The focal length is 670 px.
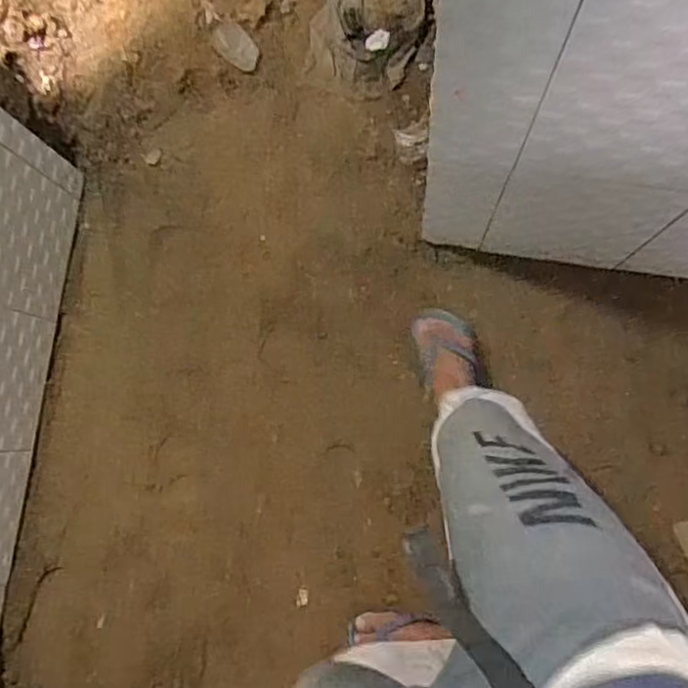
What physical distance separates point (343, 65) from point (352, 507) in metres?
0.920

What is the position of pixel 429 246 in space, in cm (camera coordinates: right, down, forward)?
(17.0, -19.3, 132.7)

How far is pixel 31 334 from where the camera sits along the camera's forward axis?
127.8 centimetres

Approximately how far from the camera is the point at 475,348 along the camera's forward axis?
123.2cm

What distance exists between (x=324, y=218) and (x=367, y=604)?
0.749 meters

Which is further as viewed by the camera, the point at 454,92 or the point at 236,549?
the point at 236,549

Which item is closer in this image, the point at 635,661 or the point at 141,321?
the point at 635,661

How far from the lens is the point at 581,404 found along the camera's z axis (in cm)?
127.9

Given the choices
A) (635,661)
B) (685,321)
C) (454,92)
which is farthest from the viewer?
(685,321)

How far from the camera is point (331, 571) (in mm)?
1270

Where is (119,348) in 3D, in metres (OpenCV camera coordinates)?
(-0.455, 0.009, 1.357)

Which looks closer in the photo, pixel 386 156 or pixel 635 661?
pixel 635 661

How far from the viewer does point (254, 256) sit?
4.438ft

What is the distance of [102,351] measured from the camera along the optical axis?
135.6cm

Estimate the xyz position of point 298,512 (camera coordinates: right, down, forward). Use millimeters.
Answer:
(-89, 329, 1304)

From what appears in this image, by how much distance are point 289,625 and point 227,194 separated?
2.842 ft

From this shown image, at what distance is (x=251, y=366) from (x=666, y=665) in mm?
1021

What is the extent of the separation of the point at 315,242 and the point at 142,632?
0.829m

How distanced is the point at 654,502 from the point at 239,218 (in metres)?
0.974

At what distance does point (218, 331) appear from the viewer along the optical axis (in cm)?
135.2

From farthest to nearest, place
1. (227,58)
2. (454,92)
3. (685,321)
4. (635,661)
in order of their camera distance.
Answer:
(227,58)
(685,321)
(454,92)
(635,661)

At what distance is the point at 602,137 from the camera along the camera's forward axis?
0.769m

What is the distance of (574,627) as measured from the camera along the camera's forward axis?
0.443 metres
